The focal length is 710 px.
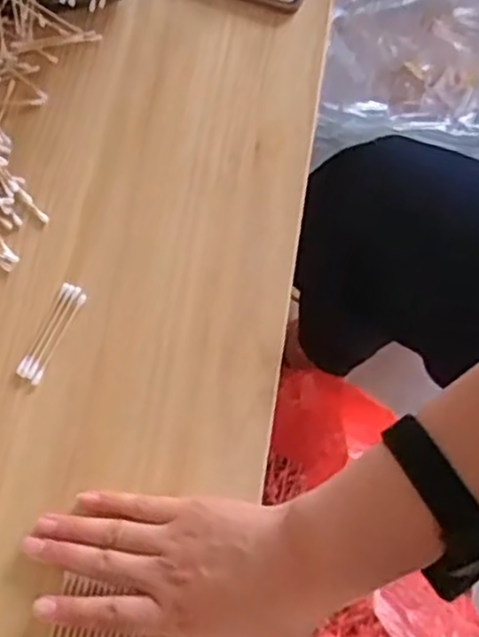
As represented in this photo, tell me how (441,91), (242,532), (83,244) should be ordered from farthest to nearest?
(441,91) → (83,244) → (242,532)

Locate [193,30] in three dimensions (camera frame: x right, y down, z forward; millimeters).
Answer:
(-39, -246, 585)

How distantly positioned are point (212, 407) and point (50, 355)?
117 mm

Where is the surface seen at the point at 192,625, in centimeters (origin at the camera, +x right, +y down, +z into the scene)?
(-2.8, 17.3, 42.0)

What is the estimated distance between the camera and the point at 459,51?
110.7cm

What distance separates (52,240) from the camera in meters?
0.52

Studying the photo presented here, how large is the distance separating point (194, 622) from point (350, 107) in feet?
2.69

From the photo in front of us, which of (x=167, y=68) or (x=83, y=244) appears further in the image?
(x=167, y=68)

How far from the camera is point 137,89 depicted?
56.7 centimetres

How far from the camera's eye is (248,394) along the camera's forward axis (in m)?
0.48

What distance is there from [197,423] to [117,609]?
0.398ft

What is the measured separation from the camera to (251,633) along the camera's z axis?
41.2cm

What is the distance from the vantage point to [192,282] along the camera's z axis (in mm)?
514

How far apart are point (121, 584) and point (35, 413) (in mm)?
121

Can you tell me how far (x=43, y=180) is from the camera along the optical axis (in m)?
0.53

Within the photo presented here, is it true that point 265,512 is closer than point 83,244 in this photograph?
Yes

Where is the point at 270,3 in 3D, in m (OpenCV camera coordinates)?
(0.025, -0.265, 0.581)

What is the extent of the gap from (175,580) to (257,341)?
0.528 feet

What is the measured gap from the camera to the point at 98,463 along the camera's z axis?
1.541 feet

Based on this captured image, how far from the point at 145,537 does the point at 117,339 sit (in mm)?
133

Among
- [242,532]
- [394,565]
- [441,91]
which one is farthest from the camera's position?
[441,91]

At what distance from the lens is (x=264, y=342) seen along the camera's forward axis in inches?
19.46
